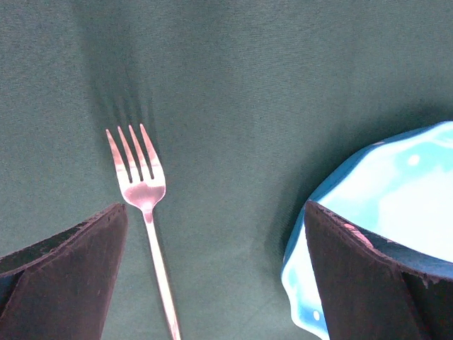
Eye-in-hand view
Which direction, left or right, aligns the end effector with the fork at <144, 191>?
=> Confirmed: left.
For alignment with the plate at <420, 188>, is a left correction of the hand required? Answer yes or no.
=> no
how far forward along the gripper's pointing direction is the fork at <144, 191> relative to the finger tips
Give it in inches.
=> It's 1.1 inches.
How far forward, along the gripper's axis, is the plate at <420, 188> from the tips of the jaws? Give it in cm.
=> 4.8 centimeters from the fingertips.
